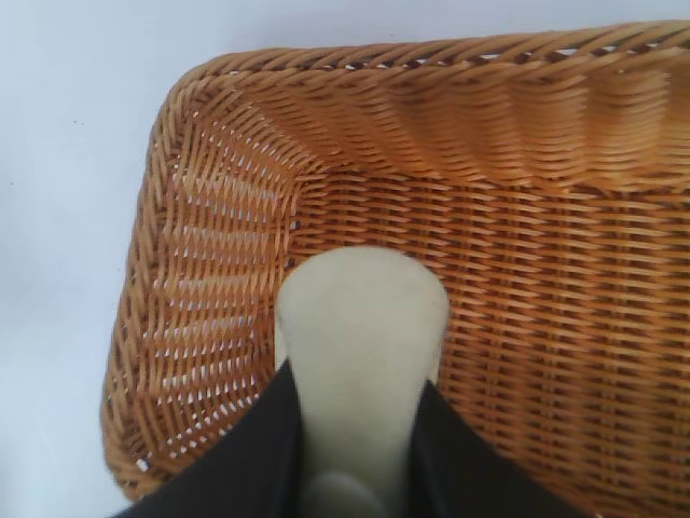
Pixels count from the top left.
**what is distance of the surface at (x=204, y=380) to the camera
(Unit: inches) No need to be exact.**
Close to 11 inches.

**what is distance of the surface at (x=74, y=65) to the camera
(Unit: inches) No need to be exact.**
Close to 16 inches.

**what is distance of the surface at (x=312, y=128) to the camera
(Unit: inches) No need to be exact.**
Close to 10 inches.

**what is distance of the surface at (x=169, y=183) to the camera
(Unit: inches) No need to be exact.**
Close to 10 inches.

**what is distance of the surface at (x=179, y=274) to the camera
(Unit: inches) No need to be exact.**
Close to 10 inches.

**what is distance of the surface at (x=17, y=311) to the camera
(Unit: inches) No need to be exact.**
Close to 16 inches.

